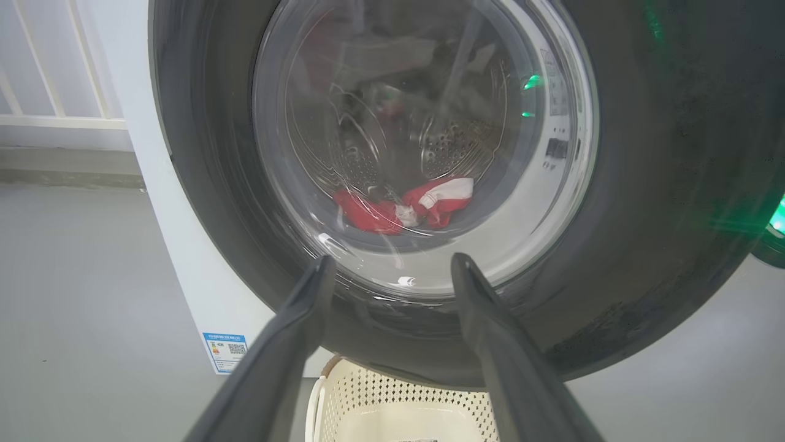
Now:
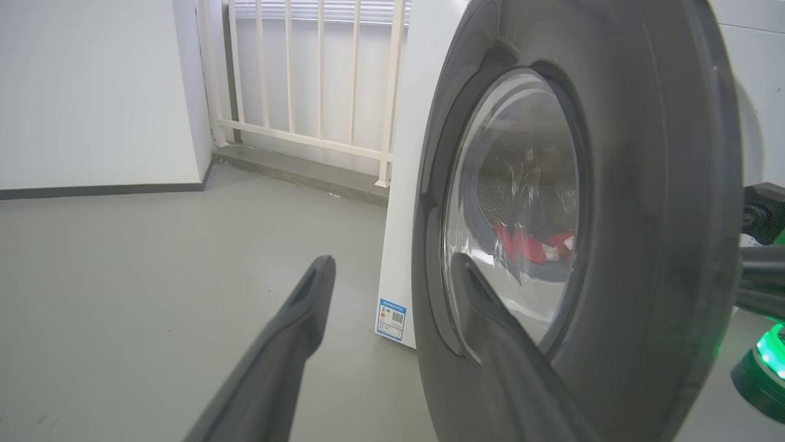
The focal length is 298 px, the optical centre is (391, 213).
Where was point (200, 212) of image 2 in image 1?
out of view
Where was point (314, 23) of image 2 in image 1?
out of view
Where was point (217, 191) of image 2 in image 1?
out of view
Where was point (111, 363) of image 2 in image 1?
out of view
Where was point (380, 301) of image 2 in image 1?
[204, 336]
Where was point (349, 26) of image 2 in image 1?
out of view
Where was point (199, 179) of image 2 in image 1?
out of view
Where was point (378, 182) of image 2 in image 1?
hidden
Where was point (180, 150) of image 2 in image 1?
out of view
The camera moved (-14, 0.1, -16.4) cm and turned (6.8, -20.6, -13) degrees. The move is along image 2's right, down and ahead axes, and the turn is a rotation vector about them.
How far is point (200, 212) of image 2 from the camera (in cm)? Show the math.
Match in image 1: out of view, so can't triangulate
Depth by eye ≈ 127.5 cm
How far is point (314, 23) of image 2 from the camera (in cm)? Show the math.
Match in image 1: out of view, so can't triangulate
Depth by eye ≈ 128.0 cm
